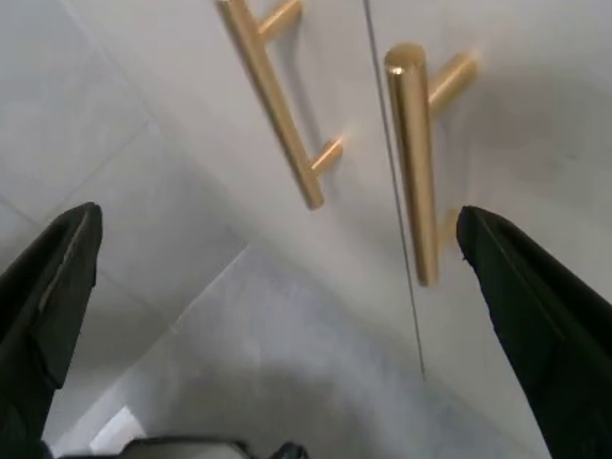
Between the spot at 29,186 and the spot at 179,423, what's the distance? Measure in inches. Approx. 19.3 inches
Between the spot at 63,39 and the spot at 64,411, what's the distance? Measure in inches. Approx. 26.0 inches
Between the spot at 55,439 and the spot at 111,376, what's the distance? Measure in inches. Approx. 7.0 inches
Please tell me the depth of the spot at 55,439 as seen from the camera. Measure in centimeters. Approx. 86.3 centimeters
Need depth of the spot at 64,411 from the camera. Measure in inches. Approx. 32.3 inches
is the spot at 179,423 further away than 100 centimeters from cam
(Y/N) N
